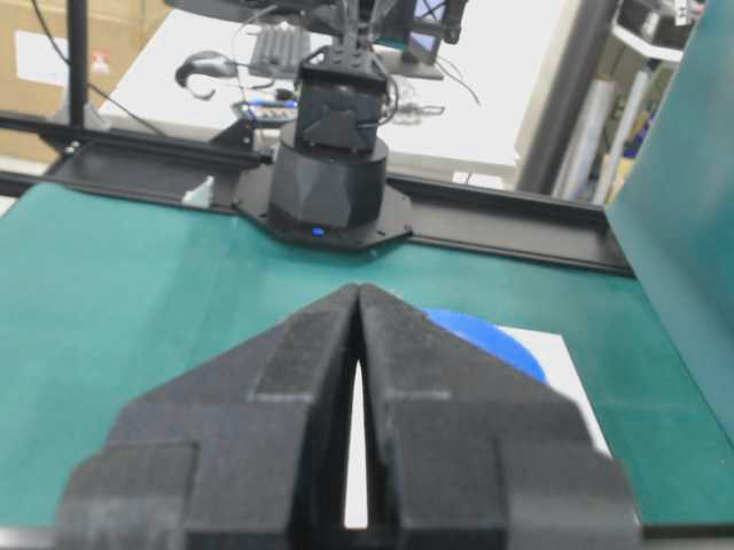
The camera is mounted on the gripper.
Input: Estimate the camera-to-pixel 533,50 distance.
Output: 244.3 centimetres
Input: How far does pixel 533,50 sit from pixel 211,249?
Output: 205.6 centimetres
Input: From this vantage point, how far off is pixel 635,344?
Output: 62.9 centimetres
